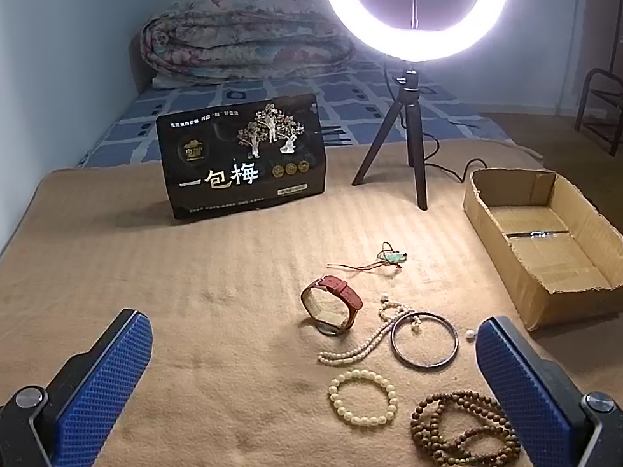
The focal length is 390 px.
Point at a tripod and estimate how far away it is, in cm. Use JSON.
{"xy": [405, 100], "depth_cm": 56.0}
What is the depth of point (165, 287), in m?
0.44
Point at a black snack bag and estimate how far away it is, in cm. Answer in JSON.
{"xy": [250, 154], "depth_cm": 55.4}
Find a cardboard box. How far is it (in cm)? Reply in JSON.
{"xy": [564, 266], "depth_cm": 43.9}
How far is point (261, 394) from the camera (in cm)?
32.3
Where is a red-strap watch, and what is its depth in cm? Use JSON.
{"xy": [331, 318], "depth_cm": 40.0}
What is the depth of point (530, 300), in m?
0.36
